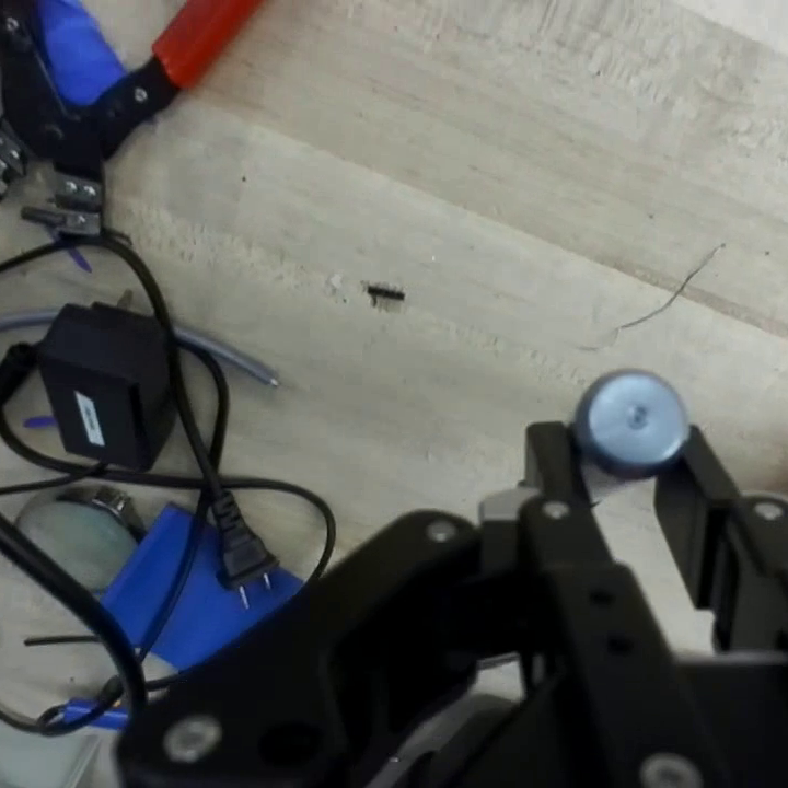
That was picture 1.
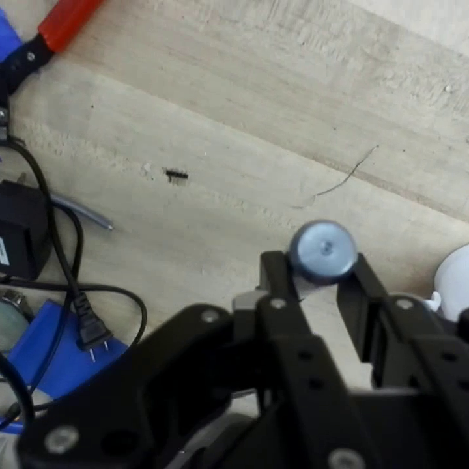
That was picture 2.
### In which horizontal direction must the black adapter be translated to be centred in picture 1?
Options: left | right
right

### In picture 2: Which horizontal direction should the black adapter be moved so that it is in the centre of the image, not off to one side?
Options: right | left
right

